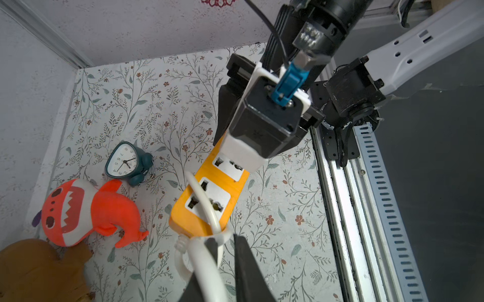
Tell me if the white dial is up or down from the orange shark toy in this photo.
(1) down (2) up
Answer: (2)
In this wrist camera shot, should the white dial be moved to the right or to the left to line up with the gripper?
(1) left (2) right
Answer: (2)
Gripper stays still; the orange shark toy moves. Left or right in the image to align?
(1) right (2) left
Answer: (1)
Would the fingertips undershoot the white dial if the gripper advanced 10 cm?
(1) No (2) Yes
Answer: (2)
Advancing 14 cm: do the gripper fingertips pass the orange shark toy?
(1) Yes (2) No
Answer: (2)
